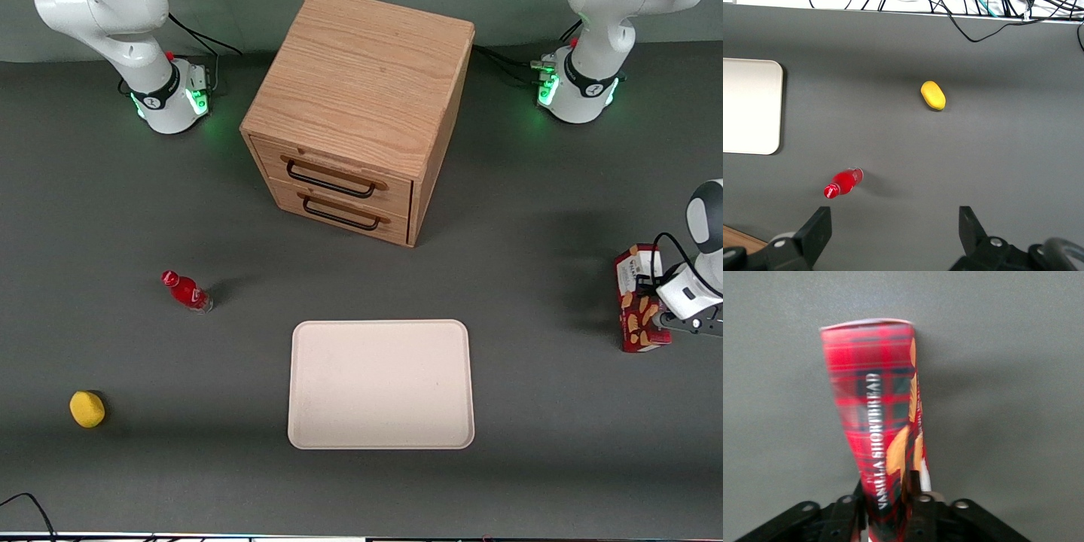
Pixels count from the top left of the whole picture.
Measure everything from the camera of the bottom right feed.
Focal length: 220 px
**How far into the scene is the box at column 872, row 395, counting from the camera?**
10.8 centimetres.

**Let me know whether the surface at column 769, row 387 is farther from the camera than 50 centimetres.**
No.

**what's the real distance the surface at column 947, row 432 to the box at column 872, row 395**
13.1 centimetres.

